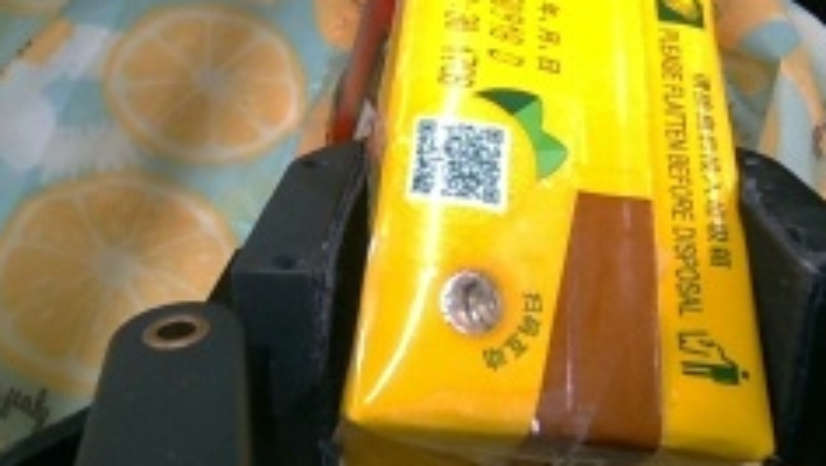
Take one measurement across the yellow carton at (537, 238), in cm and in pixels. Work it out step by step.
True span ≈ 4.1 cm
Edge pixels: (377, 219), (748, 264)
Apparent span = √((748 − 377)² + (264 − 219)²) = 374 px
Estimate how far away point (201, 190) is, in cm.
18.3
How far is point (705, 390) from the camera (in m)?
0.075
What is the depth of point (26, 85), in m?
0.183
